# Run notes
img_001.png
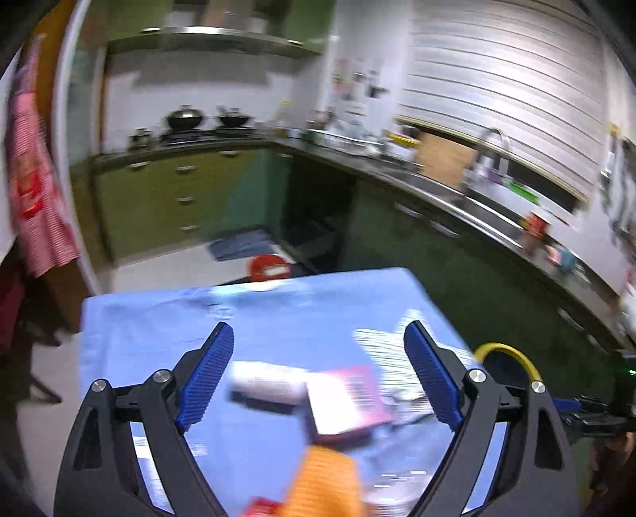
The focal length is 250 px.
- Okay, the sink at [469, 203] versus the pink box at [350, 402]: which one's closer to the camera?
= pink box
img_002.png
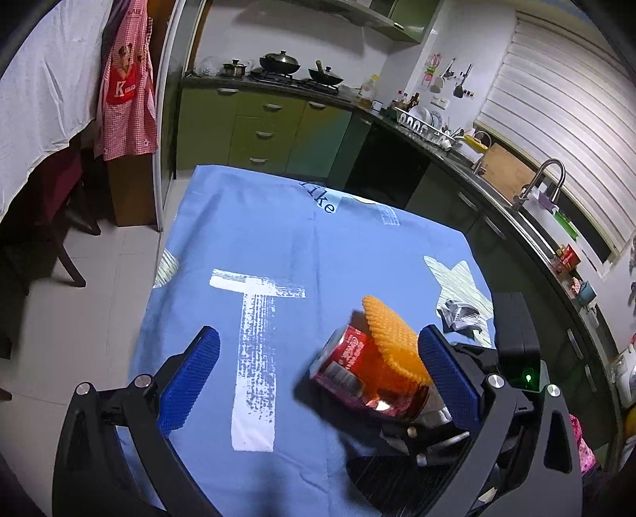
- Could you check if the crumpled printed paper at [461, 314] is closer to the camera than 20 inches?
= yes
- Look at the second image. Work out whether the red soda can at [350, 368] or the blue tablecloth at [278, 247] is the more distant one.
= blue tablecloth
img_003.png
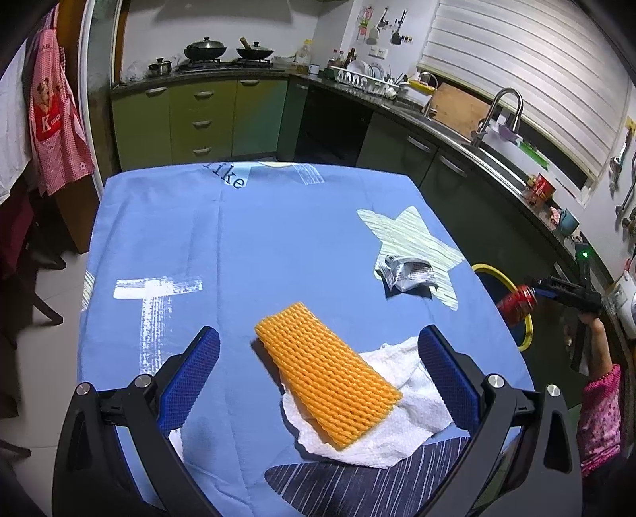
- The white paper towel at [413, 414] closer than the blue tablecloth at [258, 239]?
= yes
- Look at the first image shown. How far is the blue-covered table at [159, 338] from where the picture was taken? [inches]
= 11.9
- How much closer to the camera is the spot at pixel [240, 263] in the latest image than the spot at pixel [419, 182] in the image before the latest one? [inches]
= 36.1
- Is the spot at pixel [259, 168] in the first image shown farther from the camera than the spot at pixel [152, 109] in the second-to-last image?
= yes
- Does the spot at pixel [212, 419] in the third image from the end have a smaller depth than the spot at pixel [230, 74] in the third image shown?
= yes
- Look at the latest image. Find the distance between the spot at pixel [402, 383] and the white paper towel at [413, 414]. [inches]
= 1.5
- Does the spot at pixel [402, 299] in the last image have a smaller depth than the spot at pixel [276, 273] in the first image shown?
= yes
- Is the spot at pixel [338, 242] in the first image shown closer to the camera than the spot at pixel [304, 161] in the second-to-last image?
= yes
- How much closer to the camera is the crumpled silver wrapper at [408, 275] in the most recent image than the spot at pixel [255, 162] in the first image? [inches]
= 52.8
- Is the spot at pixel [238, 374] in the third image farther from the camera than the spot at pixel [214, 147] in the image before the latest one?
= no
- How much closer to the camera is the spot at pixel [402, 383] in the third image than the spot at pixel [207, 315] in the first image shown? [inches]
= 5.5
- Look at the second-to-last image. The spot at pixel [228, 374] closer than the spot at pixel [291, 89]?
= yes
